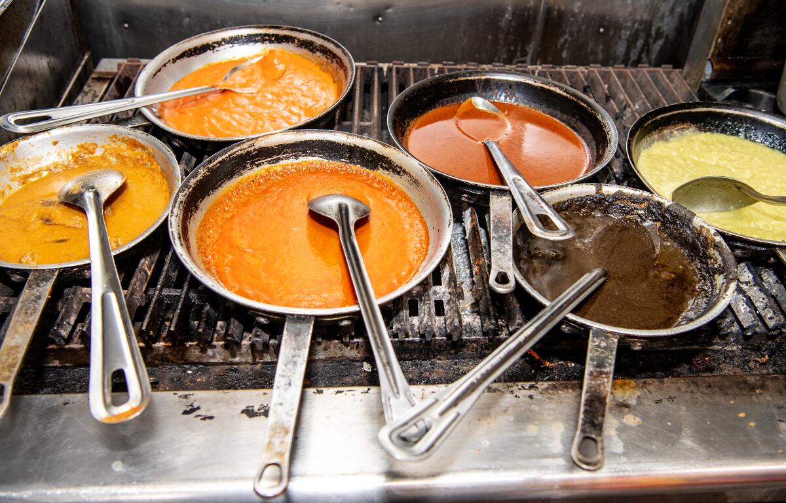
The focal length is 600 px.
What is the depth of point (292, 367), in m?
0.435
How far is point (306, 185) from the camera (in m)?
0.625
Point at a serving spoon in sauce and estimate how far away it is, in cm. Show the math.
Position in the image: (107, 306)
Edge pixels: (90, 172), (121, 420)
Size in pixels = sqrt((121 - 90)^2 + (420 - 172)^2) = 250 px
Physical size ≈ 18.6 cm
Depth = focal length * physical size / size in pixels = 600 * 18.6 / 250 = 44.6 cm
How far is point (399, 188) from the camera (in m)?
0.623
